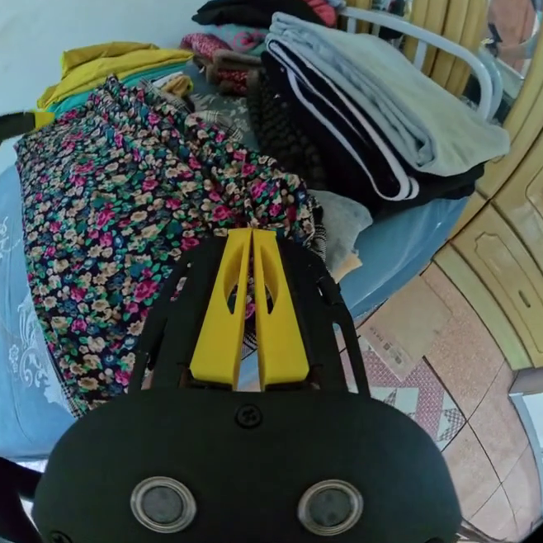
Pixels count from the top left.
Question: How far does the camera sit from the point at (126, 223)?
A. 0.20 metres
B. 0.42 metres
C. 0.10 metres
Answer: A

Question: How far into the scene is the point at (84, 193), counting from the camera?
A. 0.20 metres
B. 0.30 metres
Answer: A

Question: Depth to the point at (223, 213), please.
A. 0.62 metres
B. 0.39 metres
C. 0.99 metres
D. 0.24 metres
Answer: D

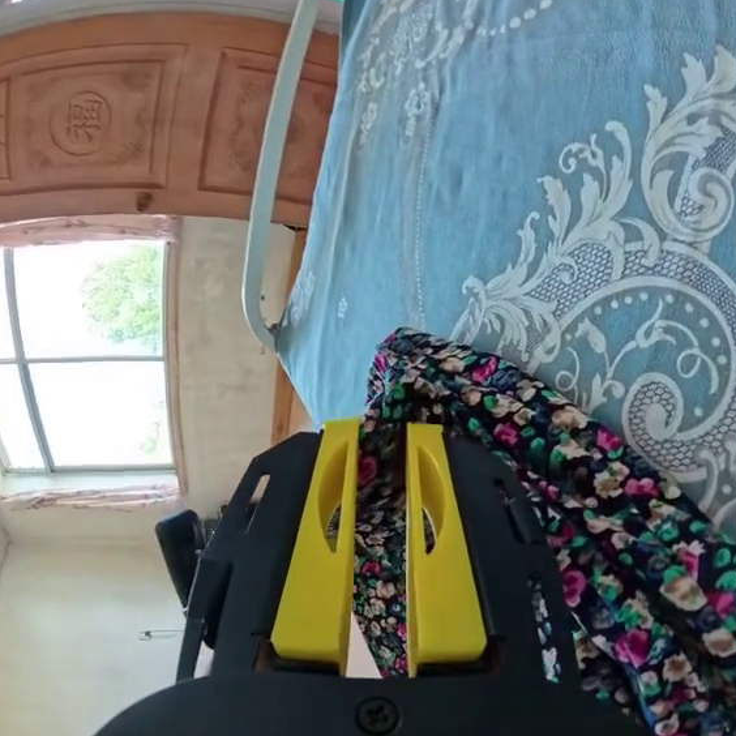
Question: How far does the camera sit from the point at (212, 131)?
A. 4.98 metres
B. 1.25 metres
C. 2.50 metres
Answer: B

Question: How far into the scene is the point at (99, 276), counting from the camera?
A. 2.15 metres
B. 4.37 metres
Answer: A

Question: Depth to the point at (655, 300), please.
A. 0.26 metres
B. 0.13 metres
Answer: B

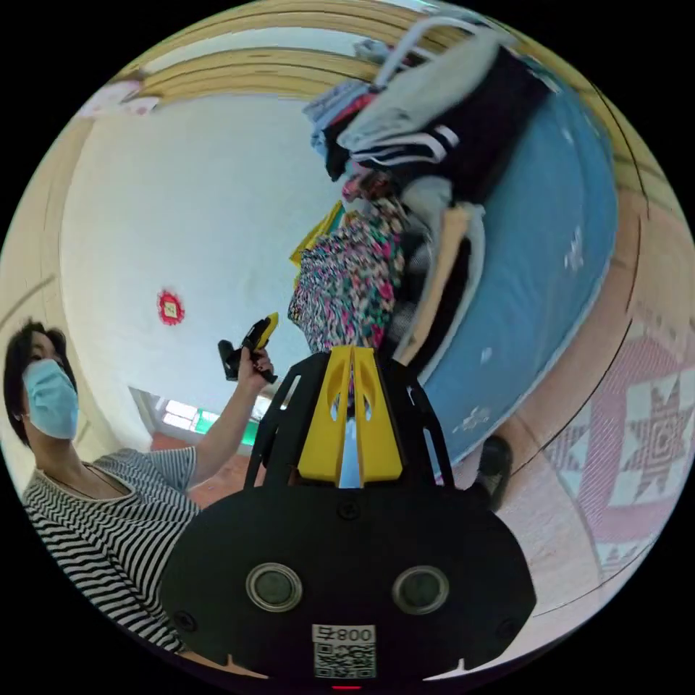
Question: How far does the camera sit from the point at (313, 470)?
A. 0.06 metres
B. 0.04 metres
Answer: A

Question: How far into the scene is the point at (247, 523), counting from the camera?
A. 0.09 metres
B. 0.04 metres
Answer: B

Question: Depth to the point at (337, 533), please.
A. 0.02 metres
B. 0.08 metres
C. 0.01 metres
D. 0.04 metres
Answer: D

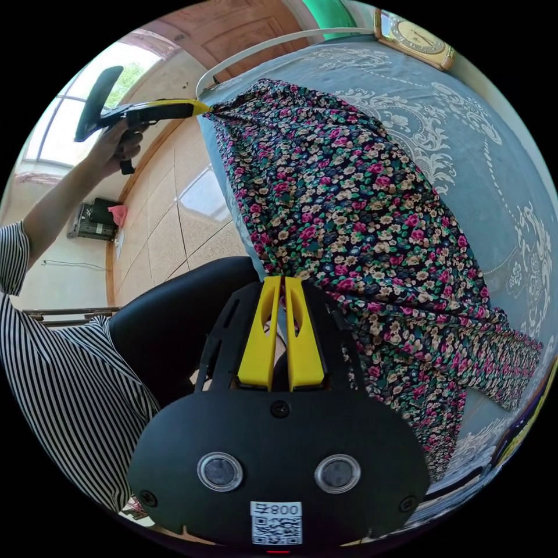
Question: How far does the camera sit from the point at (324, 397)?
A. 0.05 metres
B. 0.17 metres
C. 0.09 metres
Answer: A

Question: How far into the scene is the point at (300, 399), counting from the camera?
A. 0.03 metres
B. 0.05 metres
Answer: B

